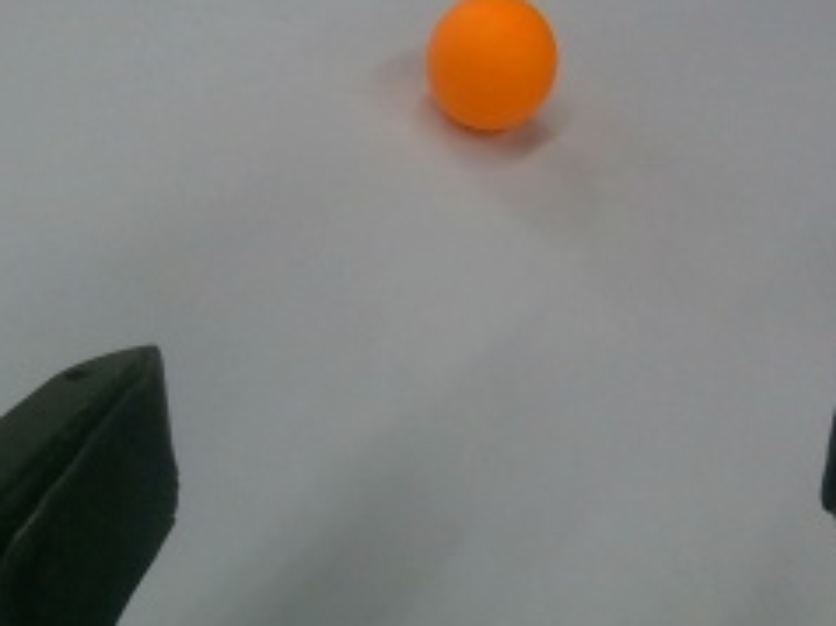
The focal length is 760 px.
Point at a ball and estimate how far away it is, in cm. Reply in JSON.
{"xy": [491, 61], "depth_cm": 21.6}
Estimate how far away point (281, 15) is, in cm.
26.0
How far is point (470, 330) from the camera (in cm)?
19.2
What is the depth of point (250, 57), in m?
0.243
